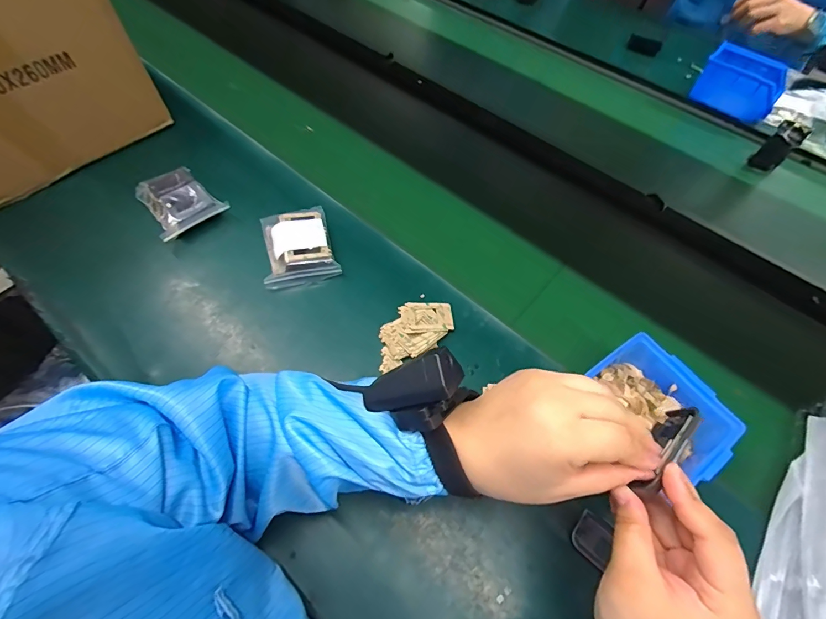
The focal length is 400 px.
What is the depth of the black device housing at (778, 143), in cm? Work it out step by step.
Edges: (800, 123), (755, 170)
Actual size ≈ 10.6 cm
Apparent size = √((800 - 755)² + (170 - 123)²) = 65 px
Distance = focal length × actual size / apparent size = 400 × 10.6 / 65 = 65.2 cm
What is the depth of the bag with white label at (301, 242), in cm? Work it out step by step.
Edges: (263, 282), (340, 265)
Actual size ≈ 10.0 cm
Apparent size = √((340 - 263)² + (282 - 265)²) = 79 px
Distance = focal length × actual size / apparent size = 400 × 10.0 / 79 = 50.6 cm
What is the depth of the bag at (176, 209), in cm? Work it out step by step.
Edges: (161, 238), (227, 202)
Actual size ≈ 10.1 cm
Apparent size = √((227 - 161)² + (238 - 202)²) = 75 px
Distance = focal length × actual size / apparent size = 400 × 10.1 / 75 = 53.9 cm
